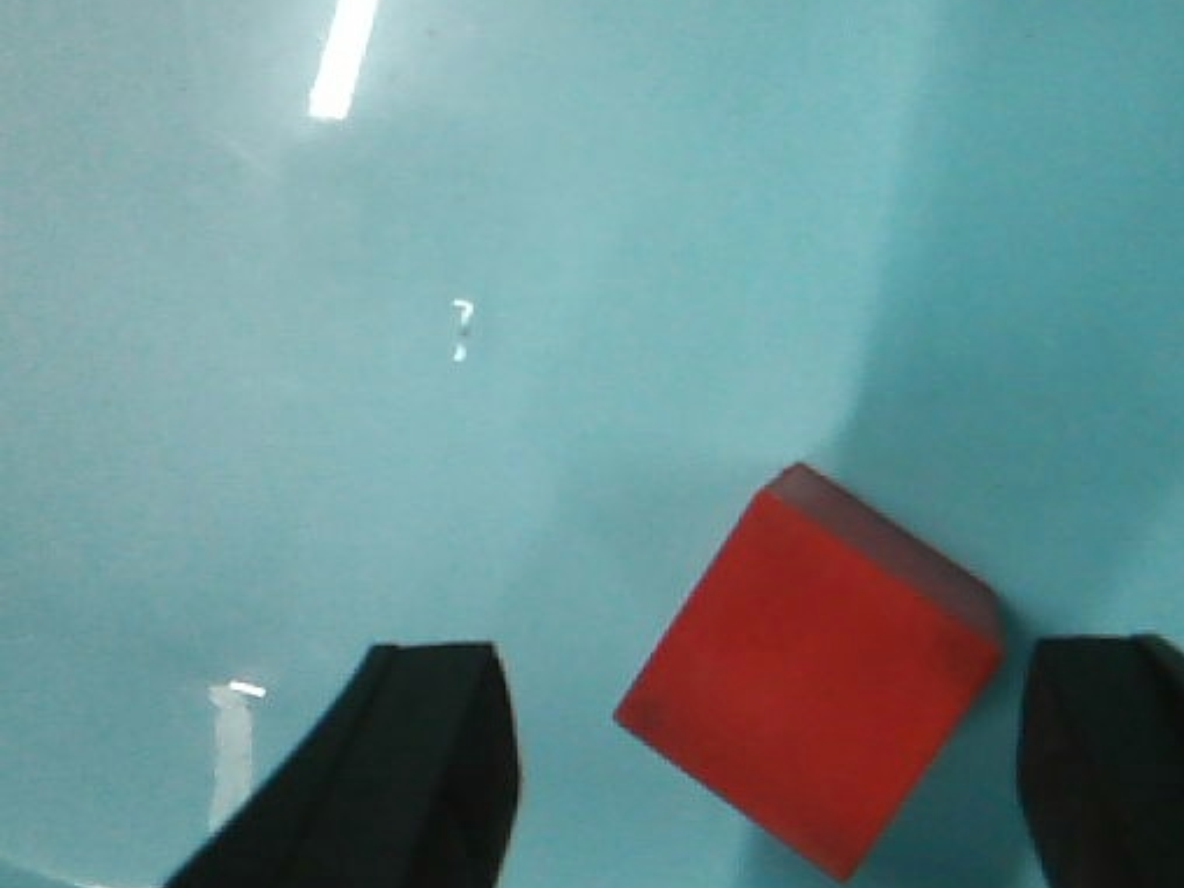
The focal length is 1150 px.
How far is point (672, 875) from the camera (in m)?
0.184
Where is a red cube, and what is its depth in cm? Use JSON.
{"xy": [809, 674], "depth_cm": 14.1}
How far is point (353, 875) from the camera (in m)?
0.079
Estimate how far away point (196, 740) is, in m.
0.196
